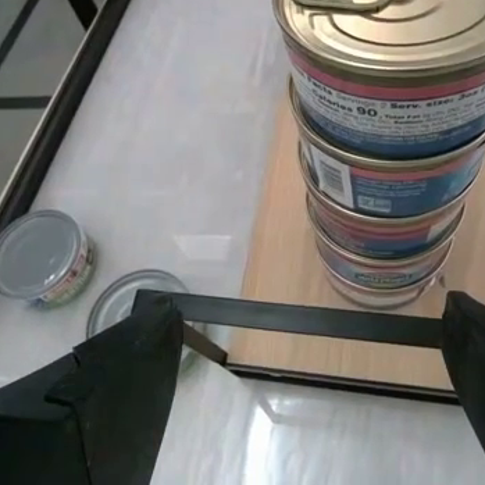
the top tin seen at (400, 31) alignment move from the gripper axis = 29 mm right; 68 mm up
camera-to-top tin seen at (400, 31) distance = 134 mm
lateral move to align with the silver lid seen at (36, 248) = 221 mm left
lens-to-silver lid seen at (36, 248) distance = 405 mm
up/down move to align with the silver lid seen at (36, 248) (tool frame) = 90 mm down
